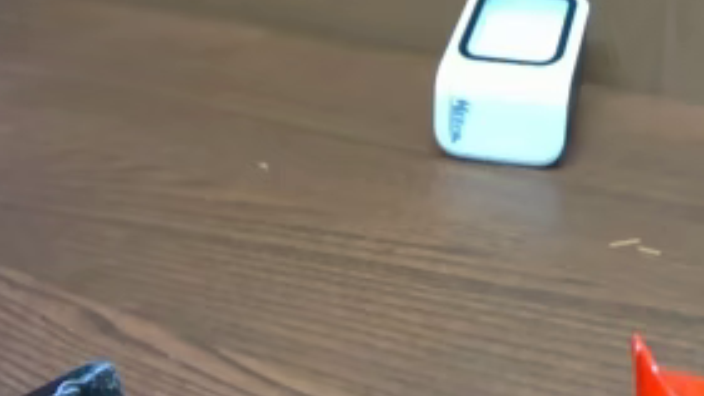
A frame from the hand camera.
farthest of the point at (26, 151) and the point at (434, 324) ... The point at (26, 151).
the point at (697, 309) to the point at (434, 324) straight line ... 13.1 centimetres.
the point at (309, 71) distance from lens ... 70.5 centimetres.
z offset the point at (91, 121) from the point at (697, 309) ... 26.2 centimetres.
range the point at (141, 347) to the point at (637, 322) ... 23.5 centimetres.
